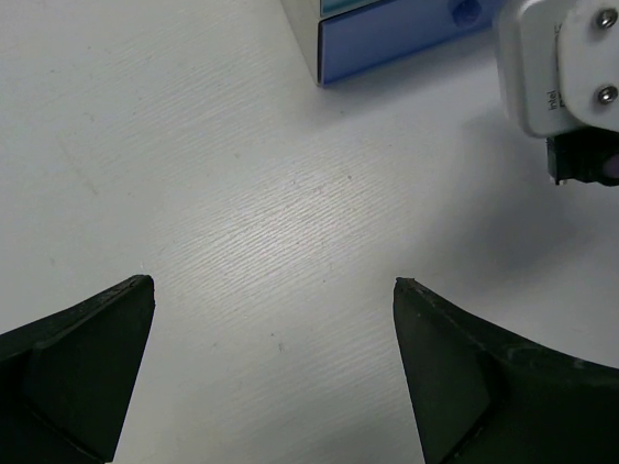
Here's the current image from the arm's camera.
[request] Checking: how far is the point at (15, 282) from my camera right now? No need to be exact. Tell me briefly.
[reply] Roughly 13 in from the viewpoint.
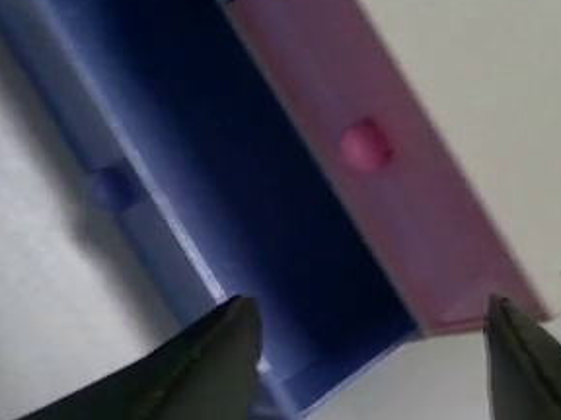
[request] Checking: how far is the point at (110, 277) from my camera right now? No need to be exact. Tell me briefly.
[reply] Roughly 14 in from the viewpoint.
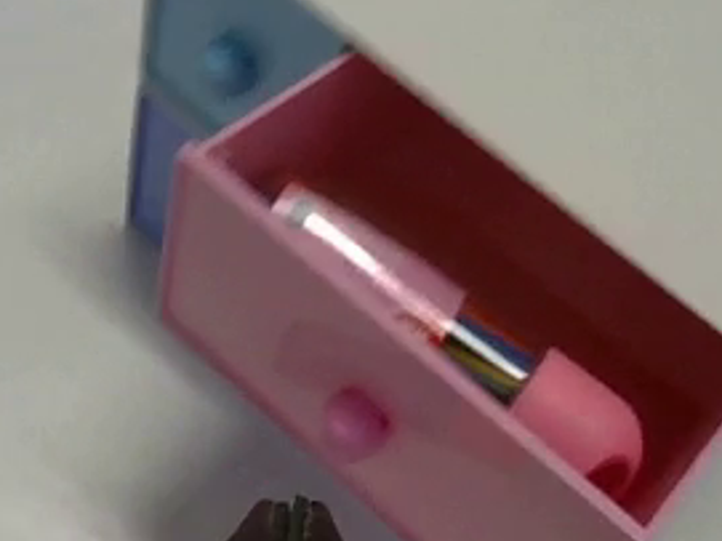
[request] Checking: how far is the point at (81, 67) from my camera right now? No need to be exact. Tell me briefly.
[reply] Roughly 19 in from the viewpoint.
